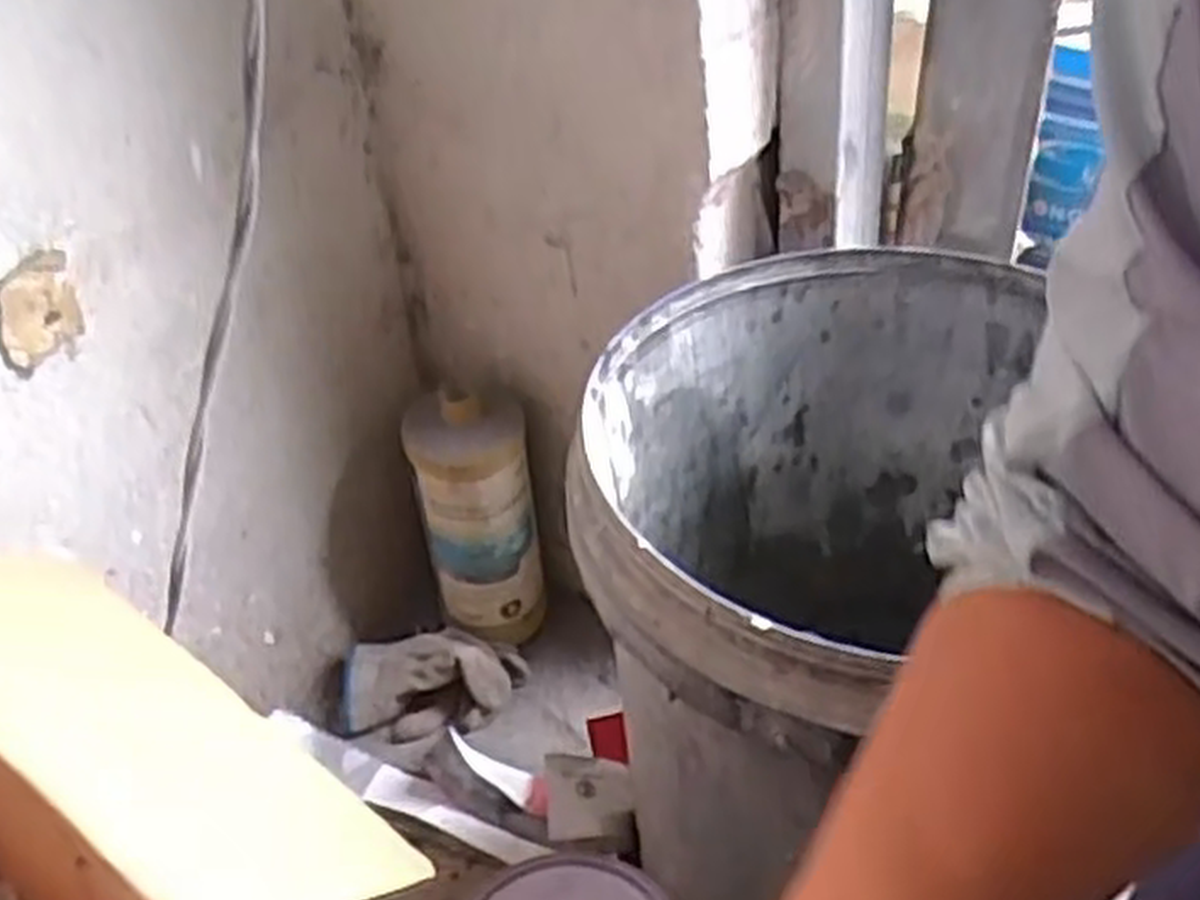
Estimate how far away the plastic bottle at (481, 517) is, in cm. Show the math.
Edge pixels: (458, 390), (489, 642)
Actual size ≈ 18.5 cm
Size in pixels = √((489 − 458)² + (642 − 390)²) = 254 px
Focal length ≈ 1160 px
Depth = focal length × actual size ÷ size in pixels = 1160 × 18.5 ÷ 254 = 84.5 cm
